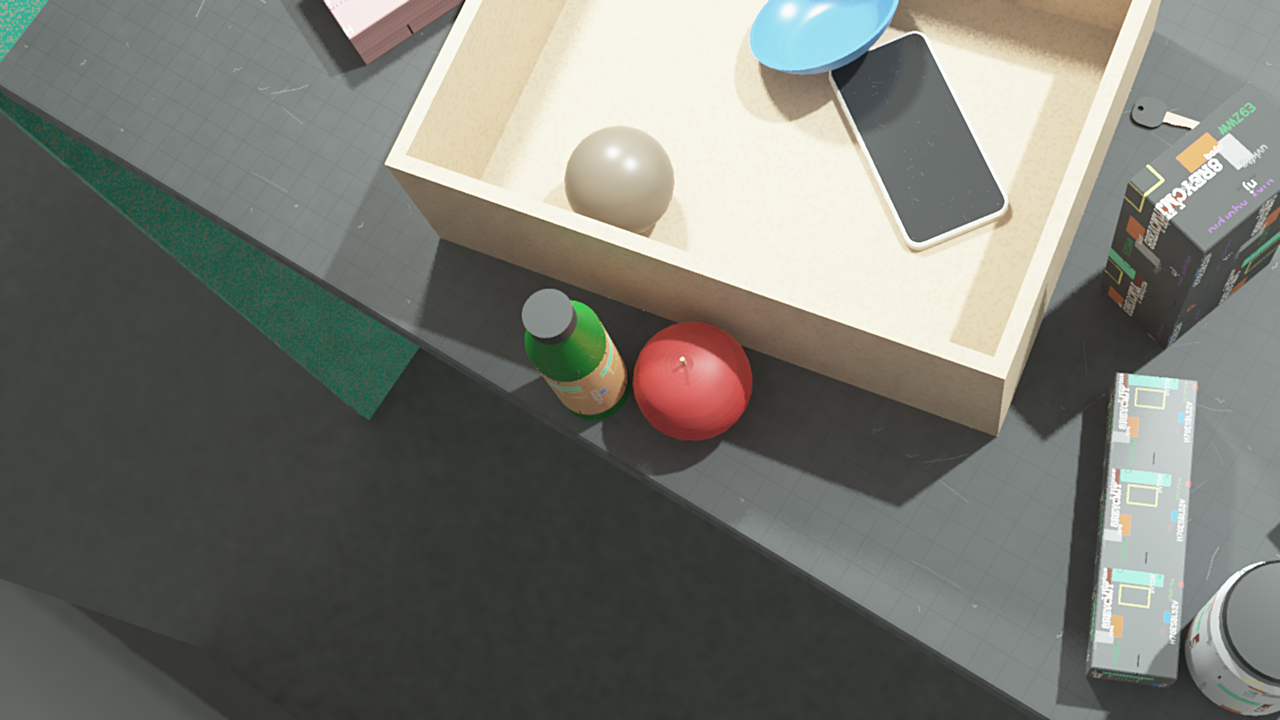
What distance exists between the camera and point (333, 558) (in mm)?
2024

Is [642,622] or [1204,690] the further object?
[642,622]

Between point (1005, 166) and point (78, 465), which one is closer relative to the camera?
point (1005, 166)

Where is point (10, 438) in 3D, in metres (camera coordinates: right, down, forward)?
(-0.834, 0.104, 2.154)

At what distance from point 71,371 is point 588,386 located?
1379mm

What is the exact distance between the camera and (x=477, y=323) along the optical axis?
1099mm

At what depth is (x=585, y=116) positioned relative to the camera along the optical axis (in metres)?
1.130

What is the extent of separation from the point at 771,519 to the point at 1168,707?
0.258m

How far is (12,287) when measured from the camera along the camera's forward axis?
2226mm

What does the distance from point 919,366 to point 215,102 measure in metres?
0.566

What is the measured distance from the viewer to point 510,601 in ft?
6.456

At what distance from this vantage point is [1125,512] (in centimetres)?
94.8

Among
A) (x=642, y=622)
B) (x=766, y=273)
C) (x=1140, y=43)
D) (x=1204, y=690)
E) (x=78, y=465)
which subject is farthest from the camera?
(x=78, y=465)

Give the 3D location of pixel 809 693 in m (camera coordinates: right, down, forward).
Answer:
(0.195, 0.384, 1.873)

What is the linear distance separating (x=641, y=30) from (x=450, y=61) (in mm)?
174

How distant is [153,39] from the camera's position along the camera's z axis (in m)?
1.217

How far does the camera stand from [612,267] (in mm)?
1017
